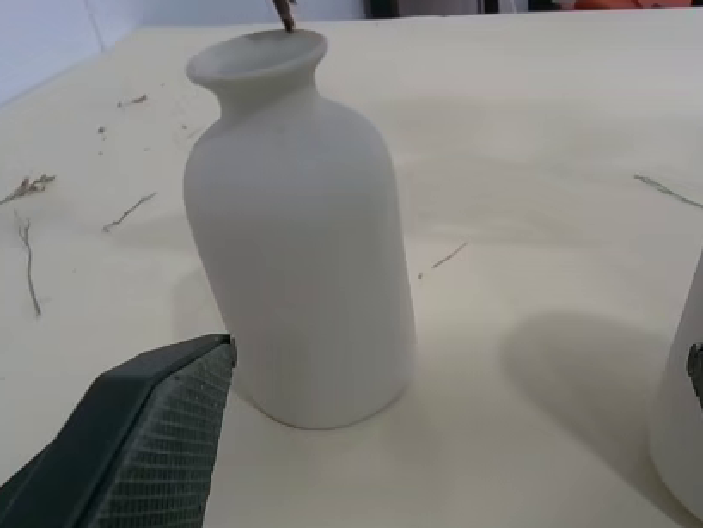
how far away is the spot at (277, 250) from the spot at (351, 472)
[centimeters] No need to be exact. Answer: 8 cm
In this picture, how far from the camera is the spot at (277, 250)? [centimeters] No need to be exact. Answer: 20 cm
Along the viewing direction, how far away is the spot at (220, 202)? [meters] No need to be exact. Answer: 0.20 m
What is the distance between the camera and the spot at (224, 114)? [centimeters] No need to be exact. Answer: 20 cm
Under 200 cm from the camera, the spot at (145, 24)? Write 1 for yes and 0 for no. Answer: 1
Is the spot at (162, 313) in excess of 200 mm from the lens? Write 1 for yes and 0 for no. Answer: 1
